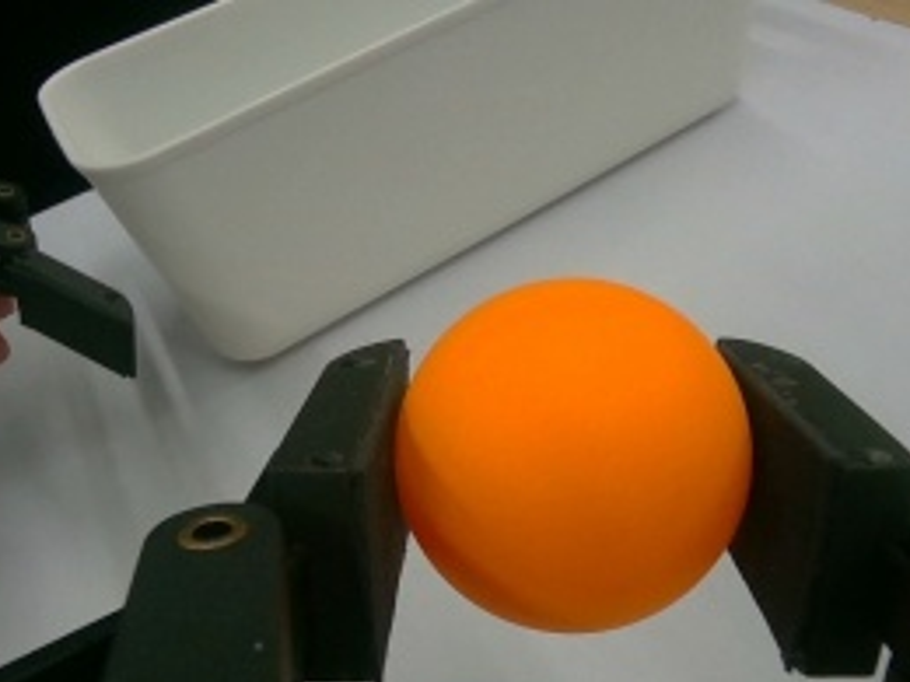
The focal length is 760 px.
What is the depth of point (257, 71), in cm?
31.3
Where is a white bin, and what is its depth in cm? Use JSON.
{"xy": [309, 141], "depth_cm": 24.7}
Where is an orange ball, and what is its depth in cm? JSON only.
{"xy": [575, 449], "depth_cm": 7.8}
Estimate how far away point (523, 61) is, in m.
0.27
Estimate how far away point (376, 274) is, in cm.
29.5
